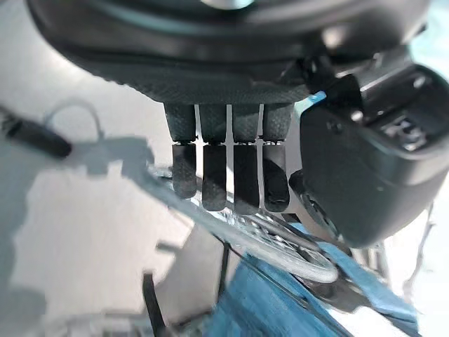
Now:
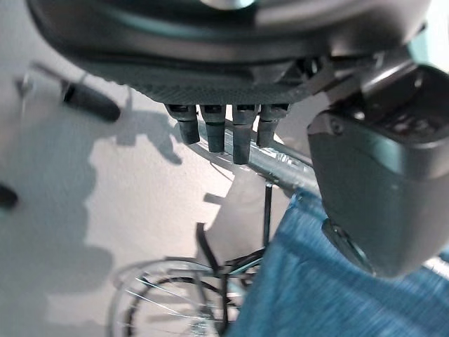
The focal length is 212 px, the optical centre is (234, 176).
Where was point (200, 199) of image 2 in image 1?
[152, 246]
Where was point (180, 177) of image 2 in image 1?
[131, 221]
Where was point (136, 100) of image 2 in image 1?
[95, 138]
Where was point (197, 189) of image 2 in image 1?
[149, 235]
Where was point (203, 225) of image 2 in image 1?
[151, 275]
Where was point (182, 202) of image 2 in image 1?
[130, 248]
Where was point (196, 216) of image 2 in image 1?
[145, 265]
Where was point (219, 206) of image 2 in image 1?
[172, 255]
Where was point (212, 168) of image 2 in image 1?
[170, 212]
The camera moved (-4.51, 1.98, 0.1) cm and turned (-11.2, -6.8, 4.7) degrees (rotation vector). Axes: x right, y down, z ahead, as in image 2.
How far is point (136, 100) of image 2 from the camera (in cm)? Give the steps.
Match in image 1: (95, 138)
Lens distortion: small
Corrected for the turn = (95, 138) rotated by (11.2, 6.8, -4.7) degrees = (119, 108)
Shift in x = 119 - 136 = -17 px
Pixels from centre = 119 - 234 = -115 px
Depth = (focal length · move right - pixels from centre · move ahead) / shift = (212 · (-4.51) - (-115) · 0.1) / (-17) = (-956.12 - (-11.5)) / (-17) = -944.62 / (-17) = 55.6 cm
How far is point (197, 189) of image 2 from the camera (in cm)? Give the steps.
Match in image 1: (149, 235)
Lens distortion: small
Corrected for the turn = (149, 235) rotated by (11.2, 6.8, -4.7) degrees = (183, 196)
Shift in x = 183 - 197 = -14 px
Pixels from centre = 183 - 234 = -51 px
Depth = (focal length · move right - pixels from centre · move ahead) / shift = (212 · (-4.51) - (-51) · 0.1) / (-14) = (-956.12 - (-5.1)) / (-14) = -951.02 / (-14) = 67.9 cm
